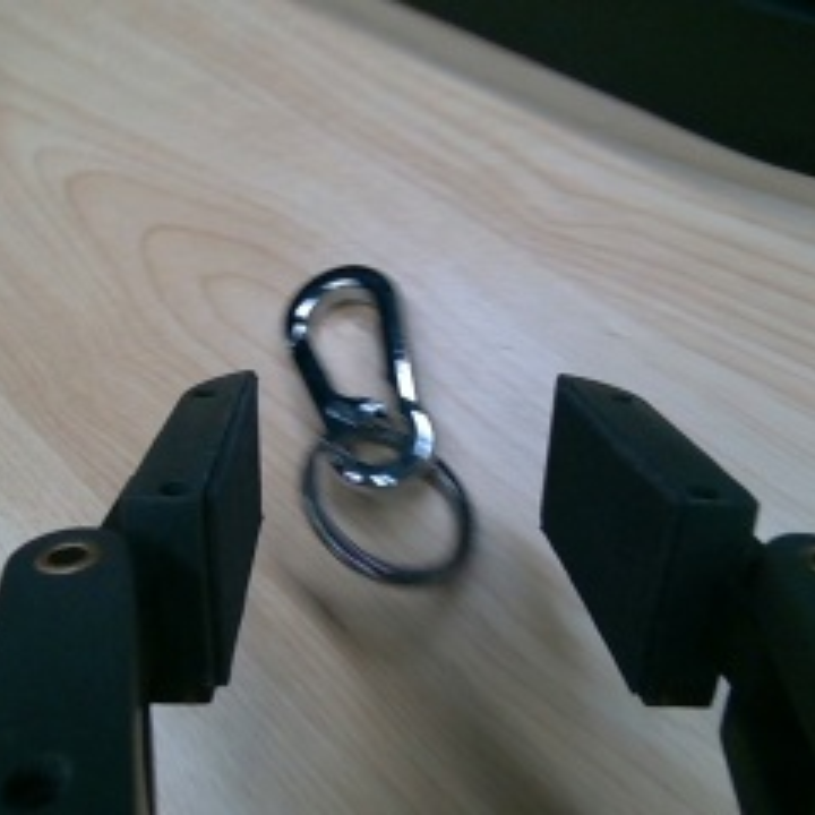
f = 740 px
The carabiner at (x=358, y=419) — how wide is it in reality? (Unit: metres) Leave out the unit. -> 0.019
